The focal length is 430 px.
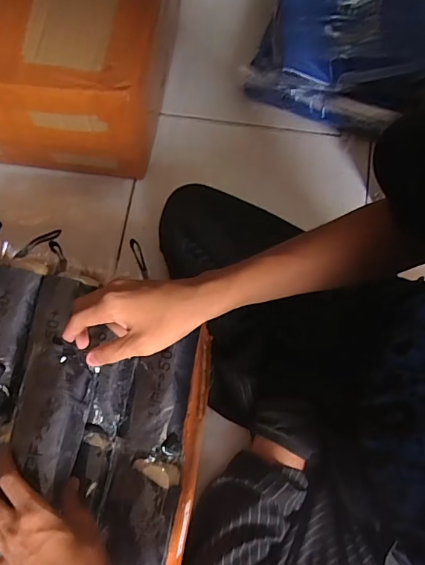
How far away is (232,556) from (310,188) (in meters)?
0.60

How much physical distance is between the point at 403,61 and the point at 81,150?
52.3cm

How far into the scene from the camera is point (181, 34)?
91.2 cm

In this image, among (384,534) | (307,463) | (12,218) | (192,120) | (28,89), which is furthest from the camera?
(192,120)

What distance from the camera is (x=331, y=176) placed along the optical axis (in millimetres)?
794

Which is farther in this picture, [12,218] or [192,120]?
[192,120]

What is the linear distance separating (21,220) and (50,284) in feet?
1.03

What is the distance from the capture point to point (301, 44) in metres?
0.76

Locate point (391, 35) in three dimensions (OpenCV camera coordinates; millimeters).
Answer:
(283, -386, 765)

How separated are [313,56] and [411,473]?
0.66 metres

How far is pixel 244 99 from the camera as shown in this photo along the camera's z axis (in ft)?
2.72

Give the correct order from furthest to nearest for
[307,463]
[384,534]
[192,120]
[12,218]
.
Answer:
1. [192,120]
2. [12,218]
3. [307,463]
4. [384,534]

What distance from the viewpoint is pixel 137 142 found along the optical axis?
0.69 meters

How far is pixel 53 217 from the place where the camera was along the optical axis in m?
0.74

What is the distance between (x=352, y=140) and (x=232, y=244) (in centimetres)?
34.8

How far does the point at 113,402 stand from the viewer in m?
0.44

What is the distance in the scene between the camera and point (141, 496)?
406 millimetres

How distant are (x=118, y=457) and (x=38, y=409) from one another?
0.10 m

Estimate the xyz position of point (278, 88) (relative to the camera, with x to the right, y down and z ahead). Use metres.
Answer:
(0.109, -0.317, 0.784)

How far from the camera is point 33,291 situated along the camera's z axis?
1.580ft

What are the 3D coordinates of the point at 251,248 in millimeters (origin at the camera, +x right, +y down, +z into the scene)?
(51, -42, 603)

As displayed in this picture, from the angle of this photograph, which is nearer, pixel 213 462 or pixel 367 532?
pixel 367 532
